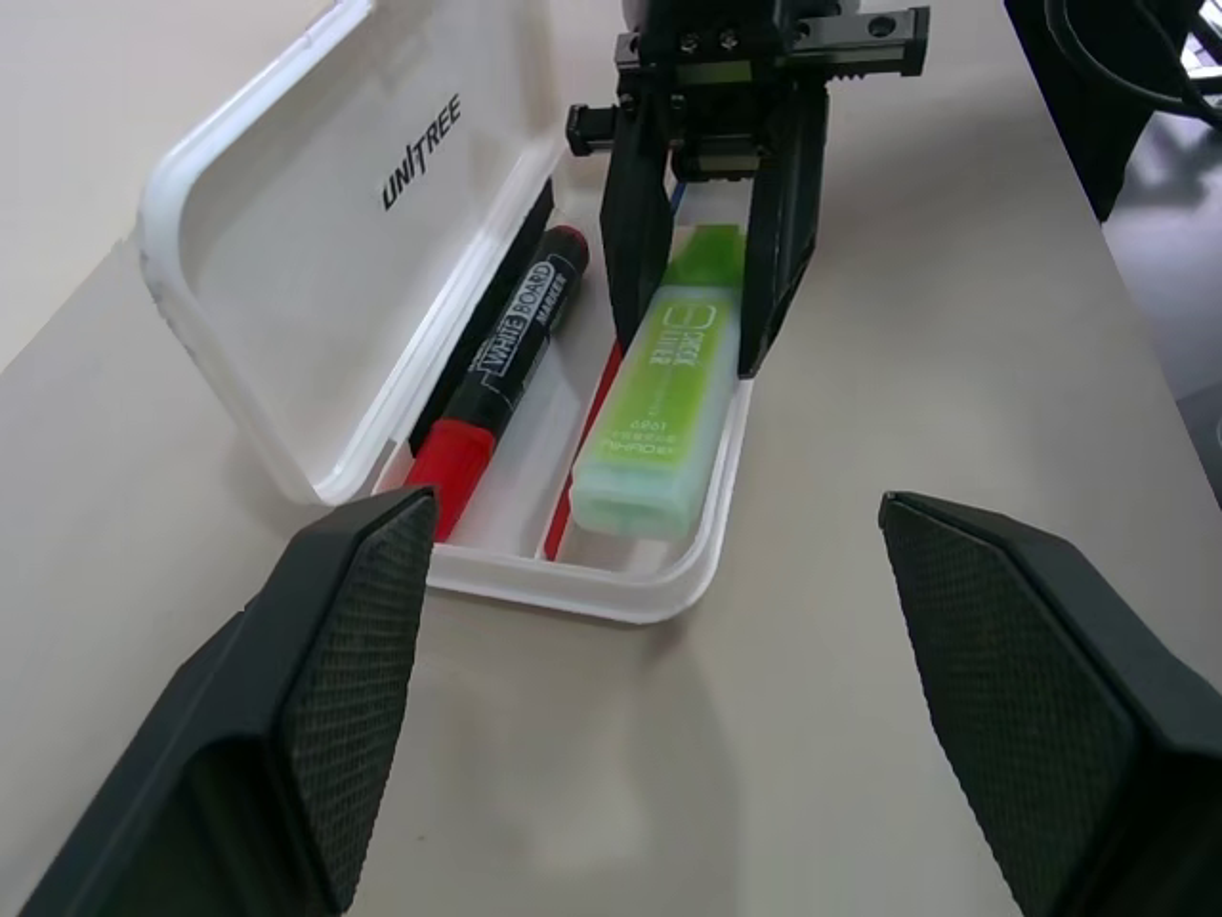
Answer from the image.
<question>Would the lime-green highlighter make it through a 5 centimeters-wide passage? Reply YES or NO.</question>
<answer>YES</answer>
